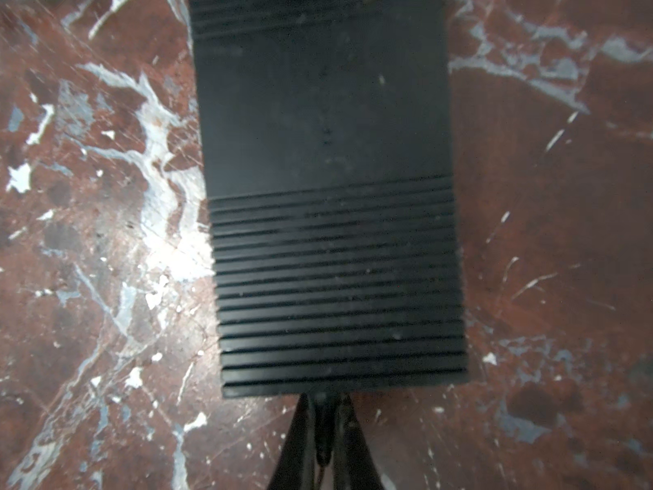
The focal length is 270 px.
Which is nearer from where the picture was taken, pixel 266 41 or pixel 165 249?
pixel 266 41

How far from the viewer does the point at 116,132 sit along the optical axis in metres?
0.100

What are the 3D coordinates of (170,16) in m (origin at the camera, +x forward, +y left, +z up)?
(0.098, 0.056, 0.076)

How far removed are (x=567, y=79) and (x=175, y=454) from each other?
18.8 cm

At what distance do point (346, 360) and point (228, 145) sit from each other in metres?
0.063

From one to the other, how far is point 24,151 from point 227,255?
98mm

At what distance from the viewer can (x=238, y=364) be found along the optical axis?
0.242ft

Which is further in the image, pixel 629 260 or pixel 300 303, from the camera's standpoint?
pixel 629 260

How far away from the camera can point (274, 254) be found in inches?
2.90

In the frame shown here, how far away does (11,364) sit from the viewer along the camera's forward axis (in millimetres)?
104

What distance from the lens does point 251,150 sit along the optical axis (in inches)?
2.94

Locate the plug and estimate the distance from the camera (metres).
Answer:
(323, 433), 0.081 metres

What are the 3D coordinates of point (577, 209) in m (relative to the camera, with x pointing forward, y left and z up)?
(0.096, -0.086, 0.011)

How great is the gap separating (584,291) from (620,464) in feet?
0.194

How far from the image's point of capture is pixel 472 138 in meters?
0.096

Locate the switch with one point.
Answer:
(329, 212)

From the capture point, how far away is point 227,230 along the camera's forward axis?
74mm

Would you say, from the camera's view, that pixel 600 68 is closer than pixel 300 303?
No

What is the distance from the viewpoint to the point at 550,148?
9.6cm
